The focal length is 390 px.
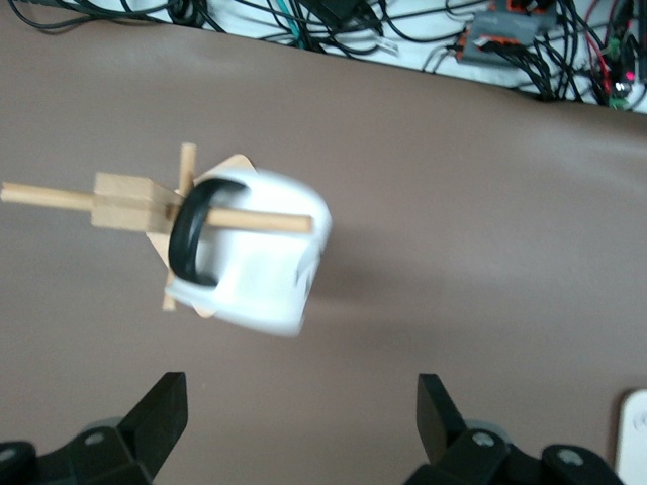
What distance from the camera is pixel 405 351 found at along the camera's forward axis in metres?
0.54

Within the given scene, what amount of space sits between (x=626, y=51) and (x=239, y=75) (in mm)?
561

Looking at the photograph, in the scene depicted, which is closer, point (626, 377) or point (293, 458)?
point (293, 458)

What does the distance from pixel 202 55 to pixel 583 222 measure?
0.59 m

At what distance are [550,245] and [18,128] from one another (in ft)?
2.41

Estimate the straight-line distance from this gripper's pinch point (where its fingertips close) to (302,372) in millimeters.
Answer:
377

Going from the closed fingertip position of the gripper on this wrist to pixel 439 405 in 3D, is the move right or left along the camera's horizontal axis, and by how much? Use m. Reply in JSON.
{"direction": "right", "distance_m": 0.046}

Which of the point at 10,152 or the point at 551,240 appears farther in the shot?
the point at 551,240

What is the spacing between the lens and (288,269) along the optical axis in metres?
0.23

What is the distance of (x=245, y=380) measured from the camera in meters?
0.52

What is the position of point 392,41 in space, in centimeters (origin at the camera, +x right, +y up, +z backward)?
(9.3, 28.9, -54.9)

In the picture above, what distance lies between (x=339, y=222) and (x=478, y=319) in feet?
0.80

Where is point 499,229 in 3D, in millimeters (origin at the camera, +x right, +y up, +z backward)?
(249, 24, -561)

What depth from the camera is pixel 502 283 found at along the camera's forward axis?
1.840 feet

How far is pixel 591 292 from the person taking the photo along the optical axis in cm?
57.7

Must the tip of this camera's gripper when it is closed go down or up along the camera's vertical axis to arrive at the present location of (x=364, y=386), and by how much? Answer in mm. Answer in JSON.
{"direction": "down", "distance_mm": 129}

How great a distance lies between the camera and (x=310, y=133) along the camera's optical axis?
0.53 meters

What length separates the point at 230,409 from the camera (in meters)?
0.51

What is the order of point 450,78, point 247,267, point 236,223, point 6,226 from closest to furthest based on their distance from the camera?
point 236,223 → point 247,267 → point 6,226 → point 450,78

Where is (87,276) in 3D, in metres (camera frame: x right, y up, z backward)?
(-0.305, -0.038, -0.495)

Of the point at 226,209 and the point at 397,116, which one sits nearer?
the point at 226,209

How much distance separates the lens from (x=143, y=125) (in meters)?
0.51

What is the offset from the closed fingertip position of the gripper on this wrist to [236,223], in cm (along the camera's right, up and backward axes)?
(-3.7, 7.4, -4.1)

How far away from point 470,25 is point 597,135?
252mm

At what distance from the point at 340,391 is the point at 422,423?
410 mm

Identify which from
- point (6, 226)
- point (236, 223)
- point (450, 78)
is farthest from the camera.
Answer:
point (450, 78)

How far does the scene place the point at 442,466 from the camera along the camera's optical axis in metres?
0.09
